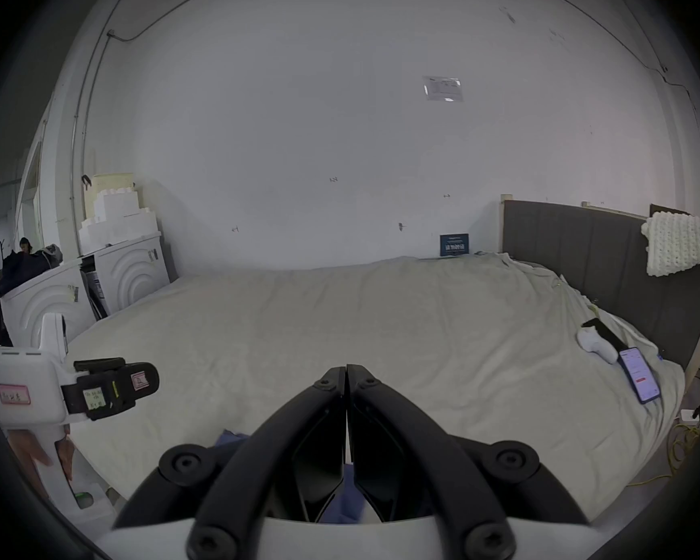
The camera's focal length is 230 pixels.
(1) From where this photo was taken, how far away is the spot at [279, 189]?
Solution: approximately 1172 mm
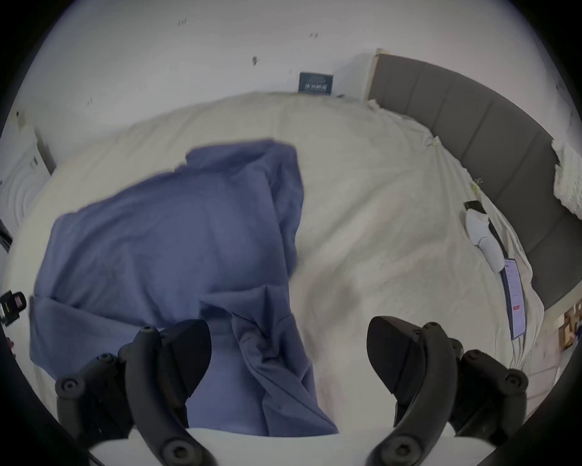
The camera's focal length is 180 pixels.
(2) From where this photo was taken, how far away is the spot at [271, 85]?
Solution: approximately 693 mm
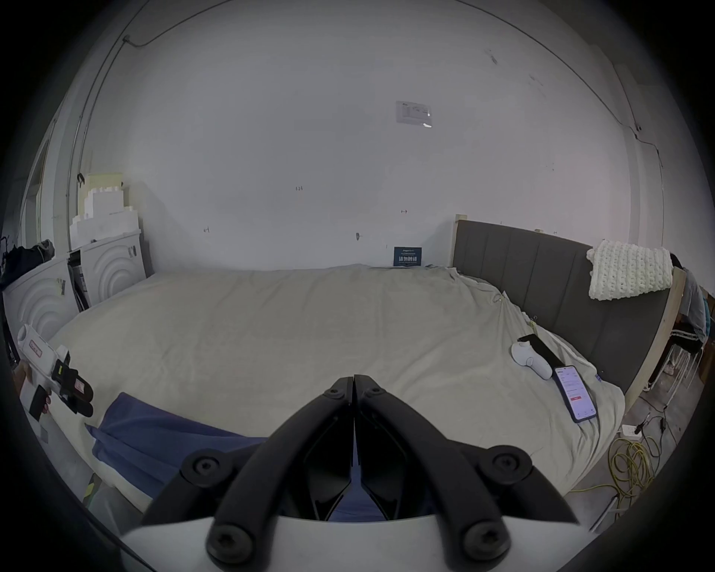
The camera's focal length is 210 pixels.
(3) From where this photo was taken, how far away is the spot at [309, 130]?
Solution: approximately 973 mm
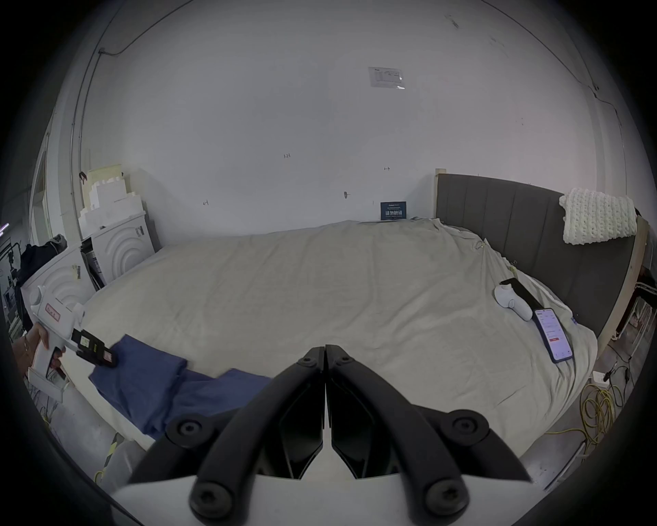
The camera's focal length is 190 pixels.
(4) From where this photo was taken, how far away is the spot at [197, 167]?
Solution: approximately 1053 mm
